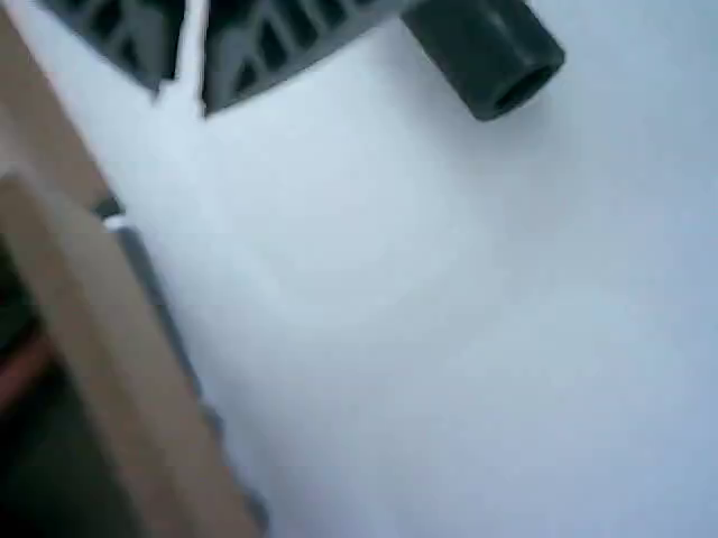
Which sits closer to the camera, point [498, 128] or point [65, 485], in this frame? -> It looks like point [65, 485] is nearer.
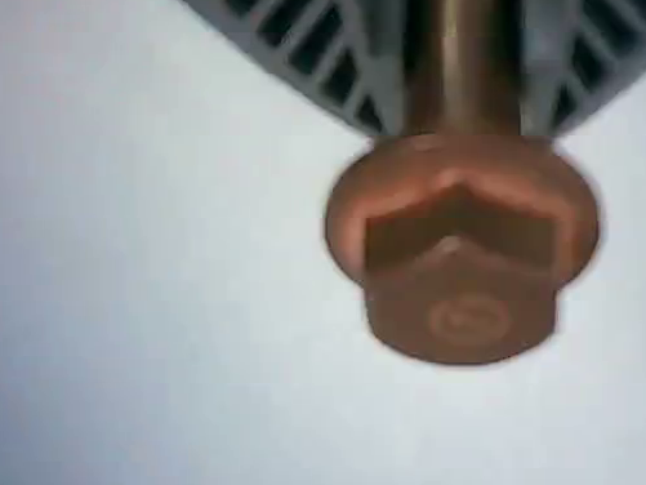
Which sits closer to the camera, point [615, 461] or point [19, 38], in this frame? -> It looks like point [19, 38] is nearer.
